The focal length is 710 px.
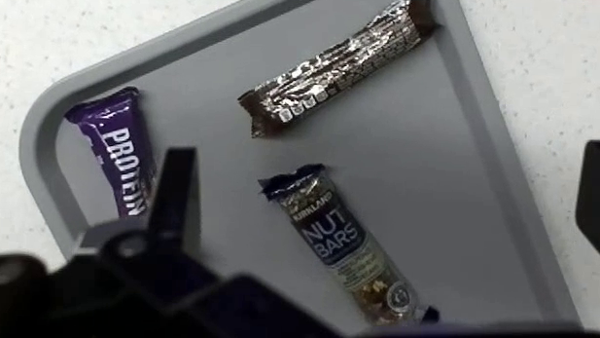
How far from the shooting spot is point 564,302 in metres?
0.512

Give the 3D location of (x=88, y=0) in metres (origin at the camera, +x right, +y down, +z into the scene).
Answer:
(-0.139, -0.110, 0.449)

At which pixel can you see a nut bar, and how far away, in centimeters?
[343,245], 48.6 centimeters

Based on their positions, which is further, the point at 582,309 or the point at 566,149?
the point at 582,309

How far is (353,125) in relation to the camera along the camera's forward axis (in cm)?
48.1

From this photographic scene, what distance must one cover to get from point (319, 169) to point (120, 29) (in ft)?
0.528

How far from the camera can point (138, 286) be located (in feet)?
0.338

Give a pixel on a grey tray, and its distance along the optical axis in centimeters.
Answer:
(444, 179), 49.6 centimeters

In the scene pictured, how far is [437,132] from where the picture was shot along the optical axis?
1.594ft

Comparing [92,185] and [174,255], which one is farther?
[92,185]

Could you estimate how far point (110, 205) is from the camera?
0.488 m

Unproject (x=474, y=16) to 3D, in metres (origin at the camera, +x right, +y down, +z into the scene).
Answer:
(0.114, -0.101, 0.467)

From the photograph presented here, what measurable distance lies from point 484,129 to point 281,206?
14.4 centimetres

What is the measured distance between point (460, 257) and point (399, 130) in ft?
0.336

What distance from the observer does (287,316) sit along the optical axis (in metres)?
0.091

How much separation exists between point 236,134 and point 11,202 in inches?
6.45

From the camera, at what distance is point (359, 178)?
49.3cm

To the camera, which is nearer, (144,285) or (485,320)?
(144,285)

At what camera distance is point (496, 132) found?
47.2cm

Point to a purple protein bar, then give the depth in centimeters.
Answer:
[118, 148], 45.1 centimeters
